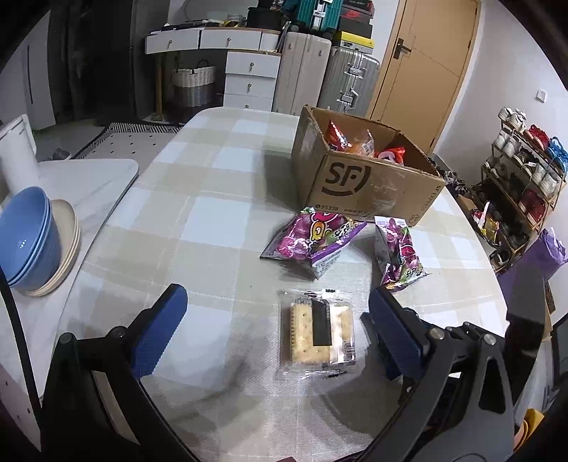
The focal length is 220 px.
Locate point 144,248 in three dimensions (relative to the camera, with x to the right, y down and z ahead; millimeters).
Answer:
(-147, 28, 203)

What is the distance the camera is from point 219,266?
211mm

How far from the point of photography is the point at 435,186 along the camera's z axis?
0.799ft

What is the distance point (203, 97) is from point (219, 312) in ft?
5.039

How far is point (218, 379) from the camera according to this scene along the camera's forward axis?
13.7 cm

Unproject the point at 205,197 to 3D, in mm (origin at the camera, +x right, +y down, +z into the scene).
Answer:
(-99, -34, 275)

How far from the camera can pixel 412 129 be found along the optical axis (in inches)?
69.34

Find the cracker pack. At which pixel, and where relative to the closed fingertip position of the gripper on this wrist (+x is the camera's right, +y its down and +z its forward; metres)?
(315, 330), offset (0.031, 0.057, 0.039)

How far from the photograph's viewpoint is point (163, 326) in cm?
7.5

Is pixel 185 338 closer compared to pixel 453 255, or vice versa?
pixel 185 338

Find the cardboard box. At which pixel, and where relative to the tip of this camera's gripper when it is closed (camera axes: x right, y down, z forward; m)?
(369,185), offset (0.105, -0.079, 0.109)

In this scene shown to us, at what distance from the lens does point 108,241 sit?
0.196 m

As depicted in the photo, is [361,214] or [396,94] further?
[396,94]

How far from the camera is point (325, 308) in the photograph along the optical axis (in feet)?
0.608

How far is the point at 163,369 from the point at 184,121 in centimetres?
161.5

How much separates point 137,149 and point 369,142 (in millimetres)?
1361

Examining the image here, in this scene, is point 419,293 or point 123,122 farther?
point 123,122

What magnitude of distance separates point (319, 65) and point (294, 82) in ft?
0.656

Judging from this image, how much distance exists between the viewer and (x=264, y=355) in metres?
0.159
